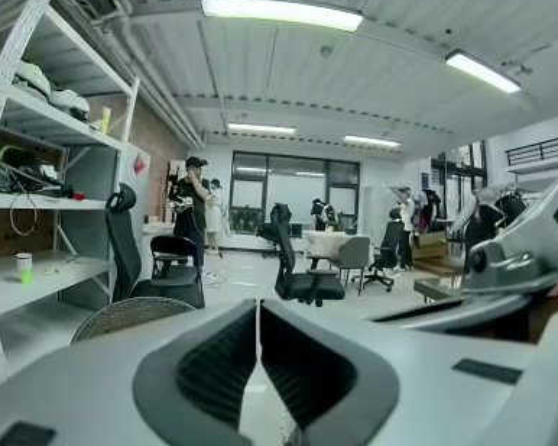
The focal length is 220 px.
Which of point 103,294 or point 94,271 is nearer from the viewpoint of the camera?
point 94,271

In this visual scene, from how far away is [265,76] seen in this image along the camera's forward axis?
257.4 centimetres

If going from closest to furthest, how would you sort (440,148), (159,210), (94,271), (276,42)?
1. (94,271)
2. (276,42)
3. (159,210)
4. (440,148)

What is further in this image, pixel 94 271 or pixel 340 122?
pixel 340 122

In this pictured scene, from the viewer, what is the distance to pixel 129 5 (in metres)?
1.020

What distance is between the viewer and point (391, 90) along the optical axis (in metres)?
2.703

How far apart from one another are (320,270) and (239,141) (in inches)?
143.85

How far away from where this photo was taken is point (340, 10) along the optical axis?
1117 millimetres

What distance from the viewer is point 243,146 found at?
4.437 m

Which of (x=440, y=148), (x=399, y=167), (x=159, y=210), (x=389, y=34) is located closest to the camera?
(x=389, y=34)

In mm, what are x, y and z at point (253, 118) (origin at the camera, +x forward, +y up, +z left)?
(3943, 2054, 470)

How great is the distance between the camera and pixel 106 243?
4.376 feet

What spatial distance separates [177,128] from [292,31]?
273.5 centimetres

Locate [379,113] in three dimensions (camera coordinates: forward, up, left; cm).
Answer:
(346.5, 188.8, -183.8)

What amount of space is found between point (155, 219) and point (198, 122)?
7.479 ft

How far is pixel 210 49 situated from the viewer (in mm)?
1996

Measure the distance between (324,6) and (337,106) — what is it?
2405 millimetres

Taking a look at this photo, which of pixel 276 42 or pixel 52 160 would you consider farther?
pixel 276 42

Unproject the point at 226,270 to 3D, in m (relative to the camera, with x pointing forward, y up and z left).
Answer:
(3.583, -0.802, 0.870)

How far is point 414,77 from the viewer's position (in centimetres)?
229.0

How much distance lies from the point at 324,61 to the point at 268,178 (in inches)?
104.63

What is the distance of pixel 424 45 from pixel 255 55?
187.6 cm

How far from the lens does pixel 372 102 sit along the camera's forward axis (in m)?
3.100
